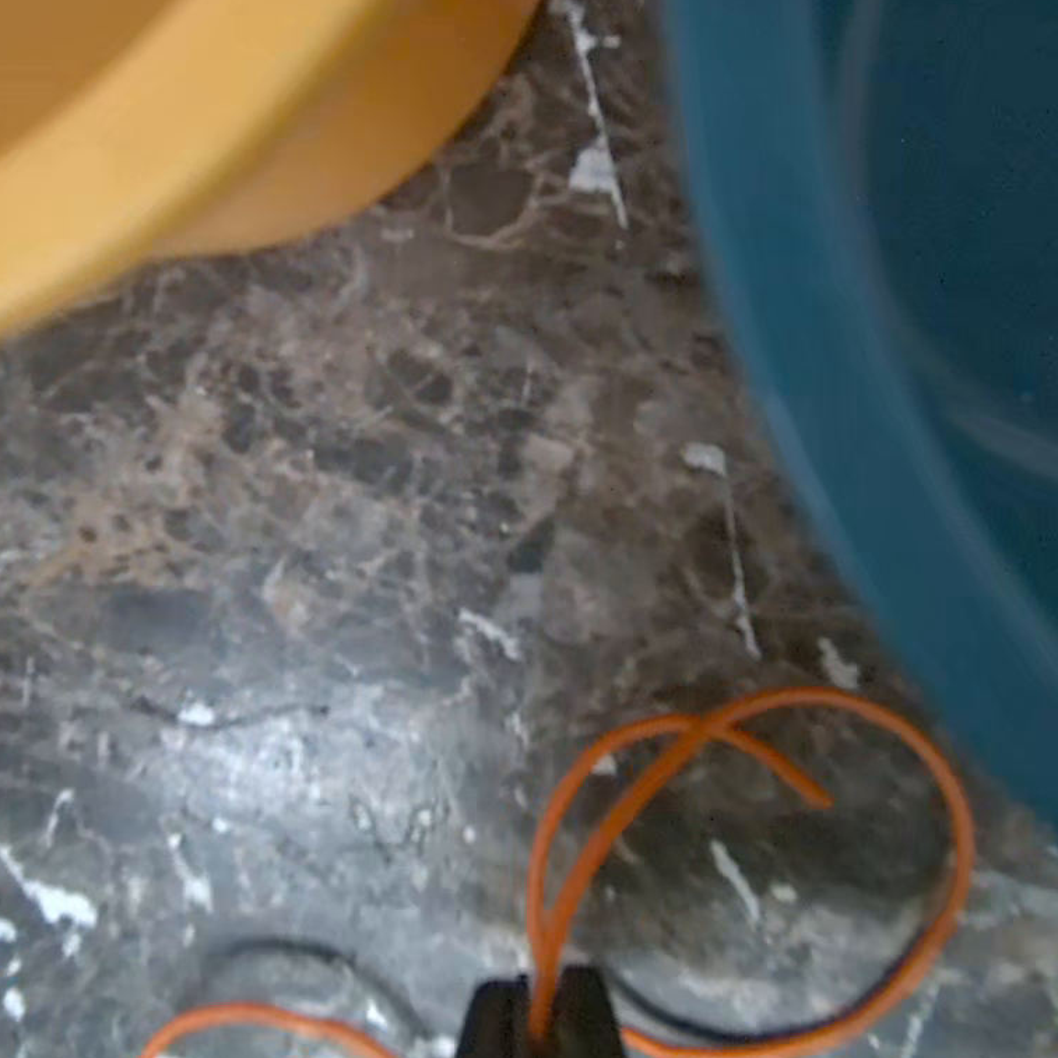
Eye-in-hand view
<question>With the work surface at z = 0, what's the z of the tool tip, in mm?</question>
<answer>22</answer>
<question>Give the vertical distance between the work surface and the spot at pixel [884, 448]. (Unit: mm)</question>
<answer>66</answer>
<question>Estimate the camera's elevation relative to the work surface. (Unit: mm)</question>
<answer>105</answer>
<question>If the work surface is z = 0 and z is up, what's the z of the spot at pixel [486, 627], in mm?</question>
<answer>0</answer>
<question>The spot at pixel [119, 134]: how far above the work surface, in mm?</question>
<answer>66</answer>
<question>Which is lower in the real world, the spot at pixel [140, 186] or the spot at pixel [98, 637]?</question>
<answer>spot at pixel [98, 637]</answer>
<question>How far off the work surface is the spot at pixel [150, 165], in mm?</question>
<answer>66</answer>
